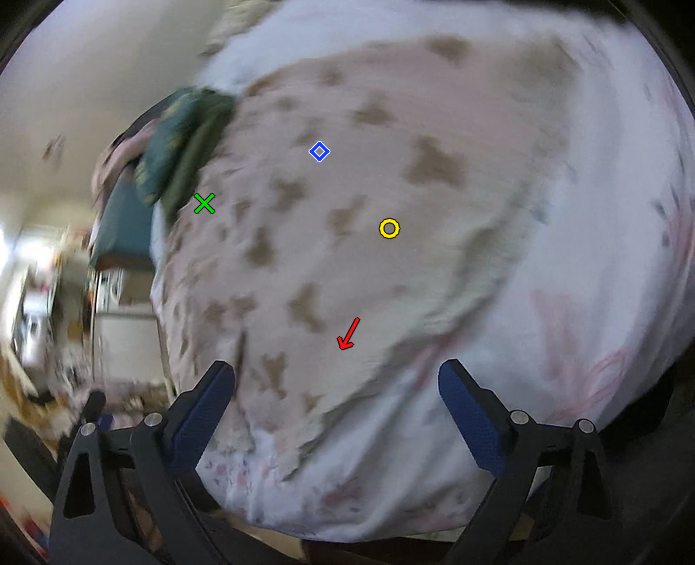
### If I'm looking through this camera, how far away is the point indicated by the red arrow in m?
That's 0.165 metres.

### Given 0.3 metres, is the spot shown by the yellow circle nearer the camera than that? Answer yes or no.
yes

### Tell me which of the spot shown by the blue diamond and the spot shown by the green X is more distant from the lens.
The spot shown by the green X is the farther one.

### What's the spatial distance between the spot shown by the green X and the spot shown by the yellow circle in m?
Just about 0.343 metres.

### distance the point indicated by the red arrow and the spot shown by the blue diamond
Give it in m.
About 0.155 metres, straight-line.

